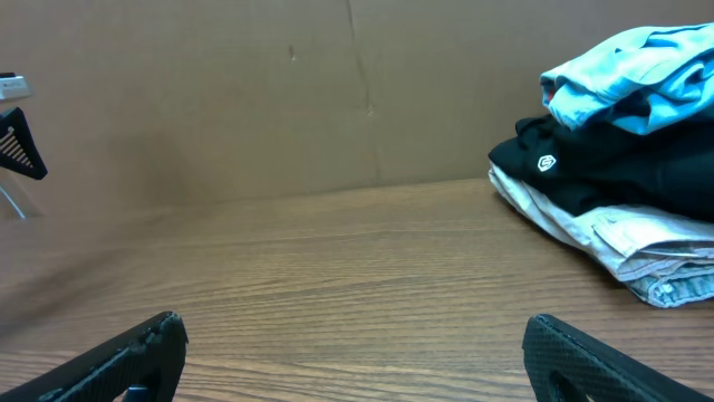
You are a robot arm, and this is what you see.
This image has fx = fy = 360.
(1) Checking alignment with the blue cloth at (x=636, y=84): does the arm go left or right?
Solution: right
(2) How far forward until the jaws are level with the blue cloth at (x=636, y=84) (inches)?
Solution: 8.9 in
